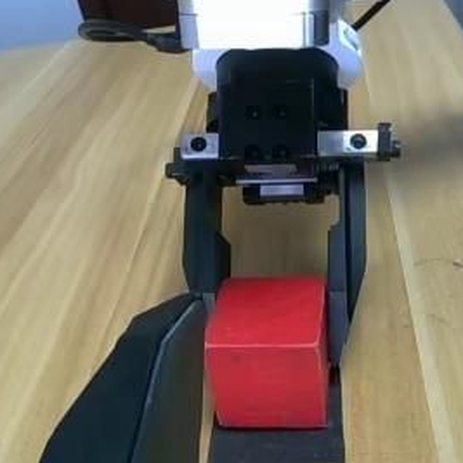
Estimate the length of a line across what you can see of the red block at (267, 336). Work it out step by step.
Real size ≈ 5.6 cm
Opposite edges: (267, 278), (267, 427)
Size in the image = 427 - 278 = 149 px
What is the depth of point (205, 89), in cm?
53.9
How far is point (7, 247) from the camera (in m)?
0.378
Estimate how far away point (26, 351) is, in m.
0.304
